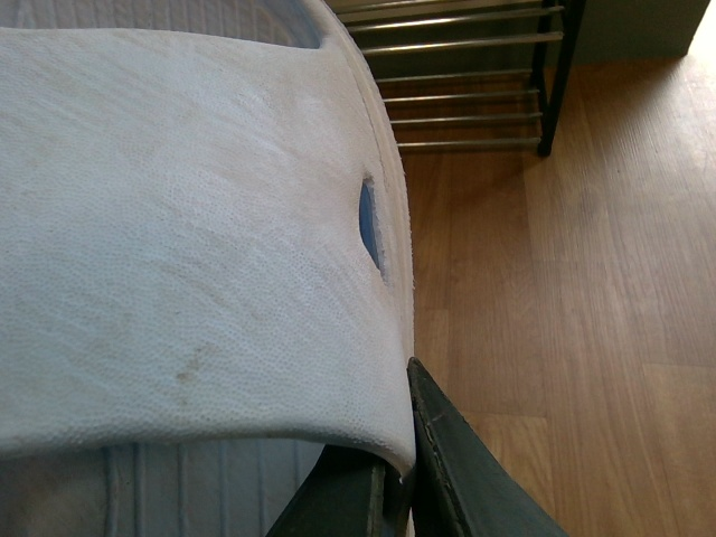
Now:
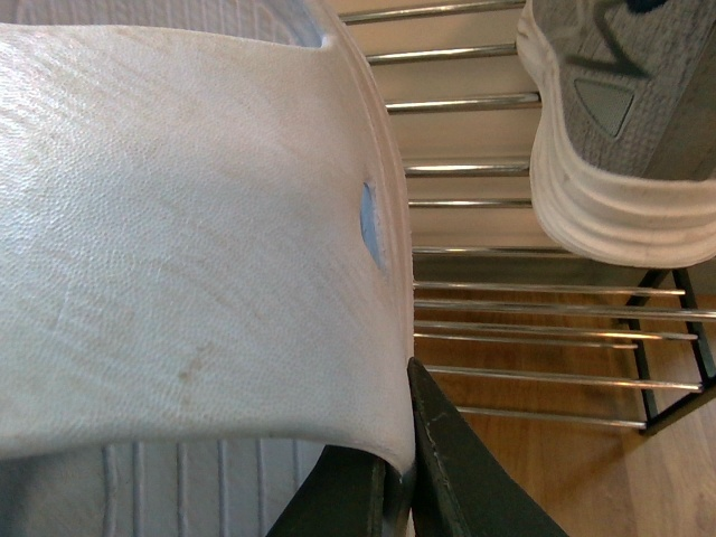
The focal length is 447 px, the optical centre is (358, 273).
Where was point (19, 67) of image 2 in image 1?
moved
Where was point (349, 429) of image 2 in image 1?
moved
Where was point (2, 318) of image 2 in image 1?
moved
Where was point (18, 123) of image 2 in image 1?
moved
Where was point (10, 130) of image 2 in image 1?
moved
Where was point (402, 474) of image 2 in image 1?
on the gripper
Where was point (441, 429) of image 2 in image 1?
on the gripper
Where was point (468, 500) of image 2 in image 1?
on the gripper
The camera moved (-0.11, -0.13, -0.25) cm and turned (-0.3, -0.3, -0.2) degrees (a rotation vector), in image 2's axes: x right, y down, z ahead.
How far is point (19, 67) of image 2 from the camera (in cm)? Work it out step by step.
Same point in image 1: it moved, so can't triangulate
Depth by eye: about 6.4 cm
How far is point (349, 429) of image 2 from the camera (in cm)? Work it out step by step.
Same point in image 1: it moved, so can't triangulate
Depth by eye: about 6.4 cm
